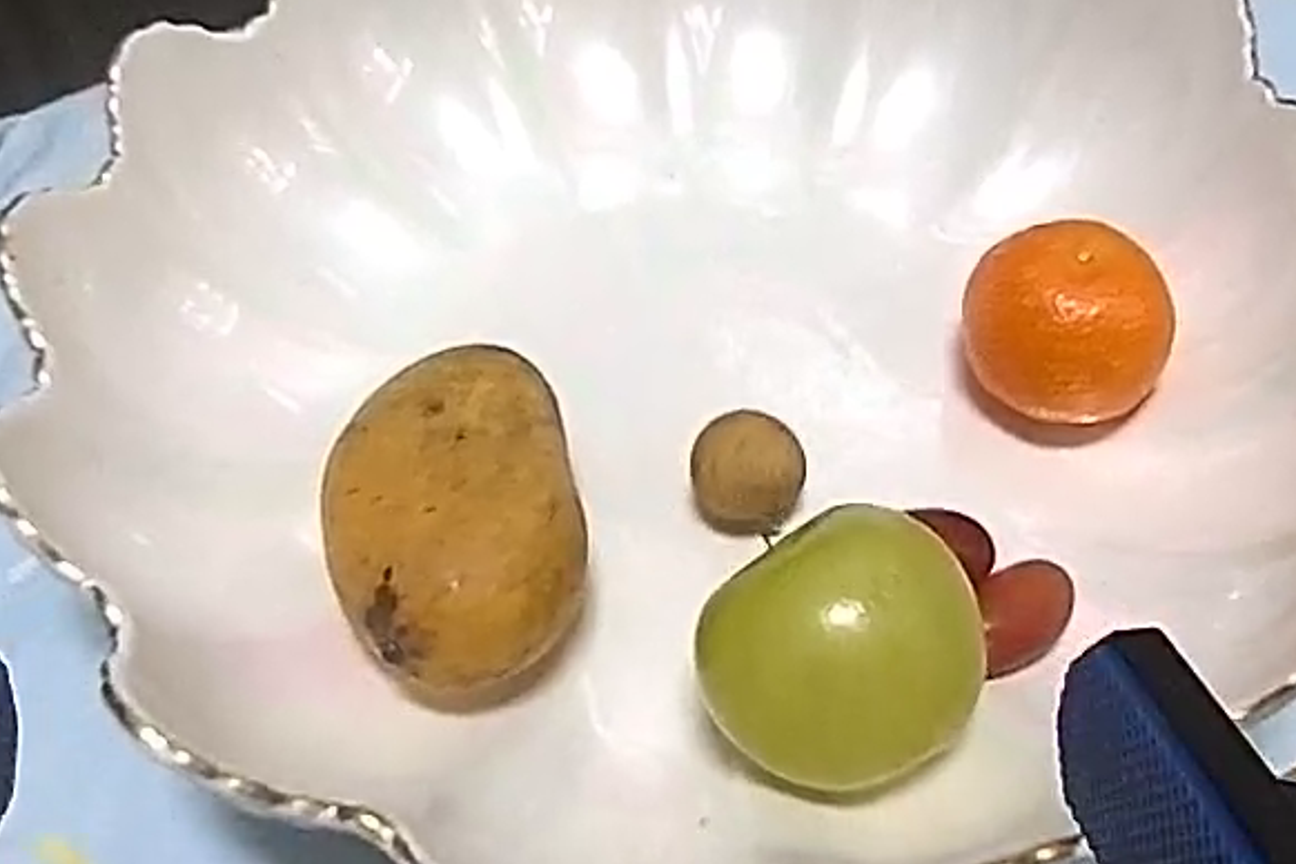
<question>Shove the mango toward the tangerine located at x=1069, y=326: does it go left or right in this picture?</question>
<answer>Right</answer>
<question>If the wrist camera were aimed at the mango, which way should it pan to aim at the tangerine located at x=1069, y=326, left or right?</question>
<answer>Right</answer>
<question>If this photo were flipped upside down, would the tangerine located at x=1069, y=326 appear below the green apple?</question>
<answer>Yes</answer>
